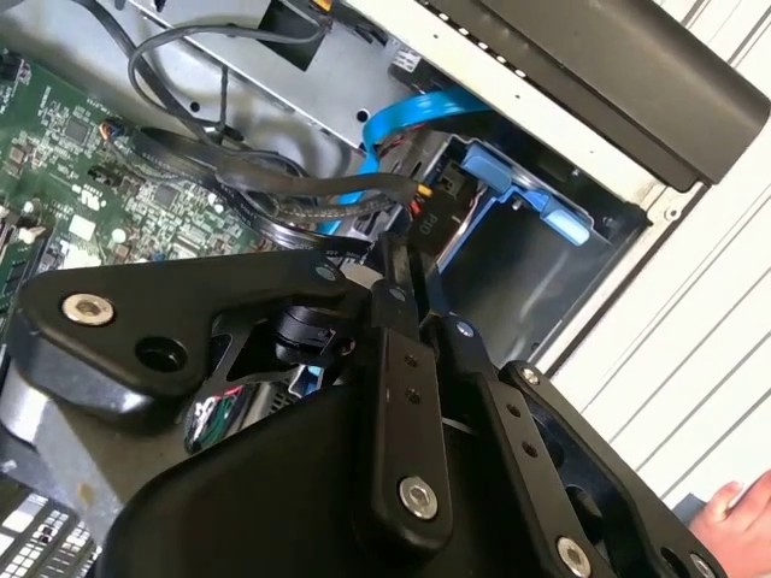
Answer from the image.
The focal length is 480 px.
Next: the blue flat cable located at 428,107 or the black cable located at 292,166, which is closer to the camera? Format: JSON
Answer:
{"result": "blue flat cable"}
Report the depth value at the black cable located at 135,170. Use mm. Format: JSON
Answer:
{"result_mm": 280}
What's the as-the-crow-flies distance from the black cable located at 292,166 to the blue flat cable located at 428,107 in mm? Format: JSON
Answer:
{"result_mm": 159}
